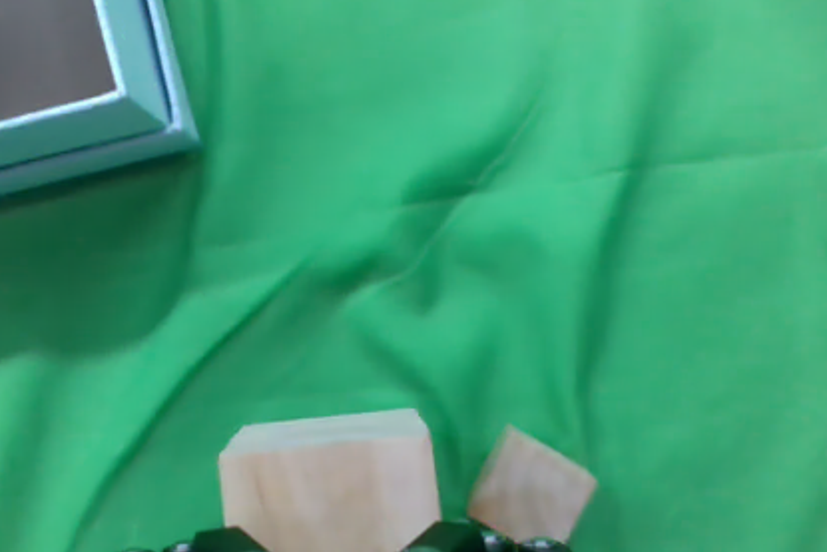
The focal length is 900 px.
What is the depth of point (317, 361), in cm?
31.7
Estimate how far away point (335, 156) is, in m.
0.317
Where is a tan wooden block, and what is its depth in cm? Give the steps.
Location: (535, 489)
Edge pixels: (485, 468), (578, 518)
Size in pixels = sqrt((578 - 485)^2 + (518 - 468)^2) = 106 px
Actual size: about 3.3 cm
Depth = focal length * actual size / size in pixels = 900 * 3.3 / 106 = 28.0 cm
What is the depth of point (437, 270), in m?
0.316
